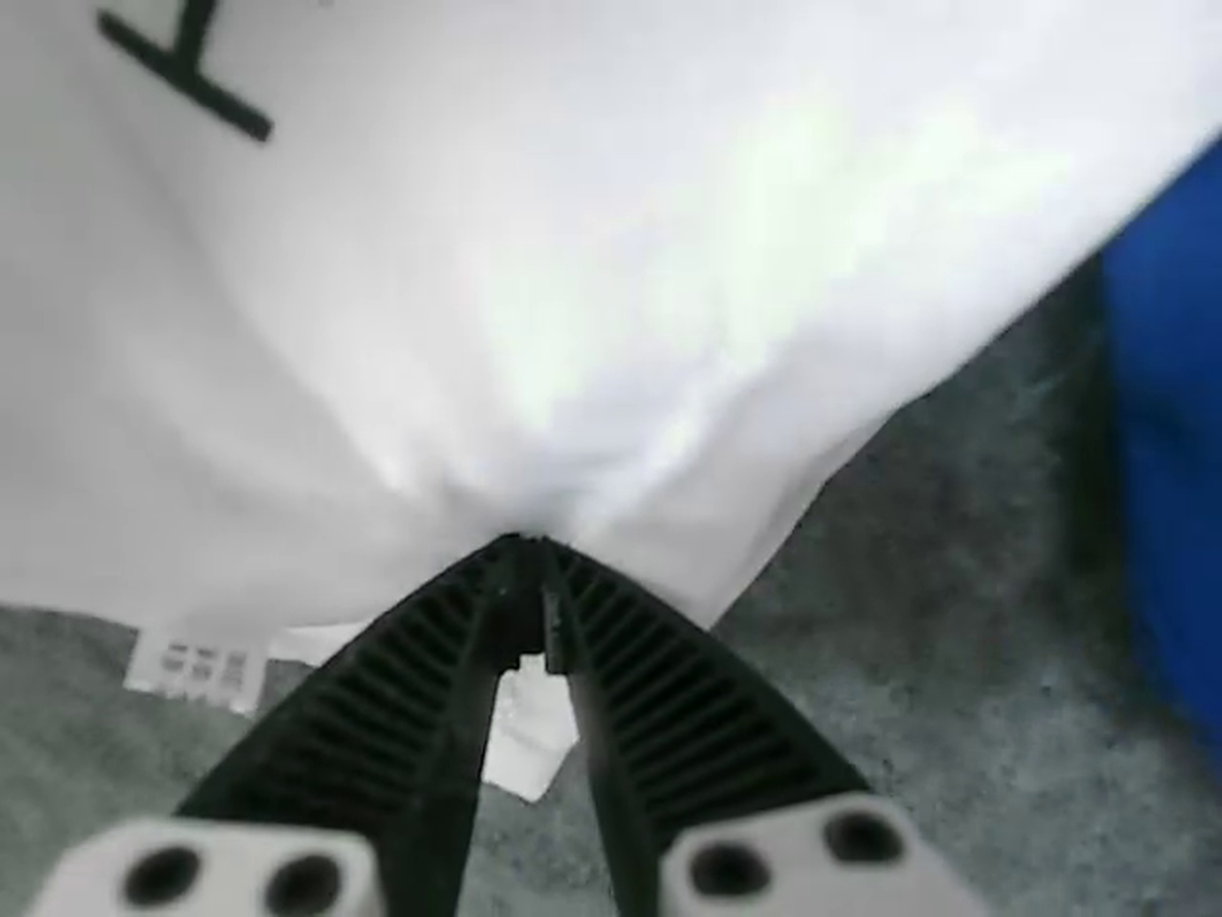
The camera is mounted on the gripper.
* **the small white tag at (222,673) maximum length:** 0.8 inches
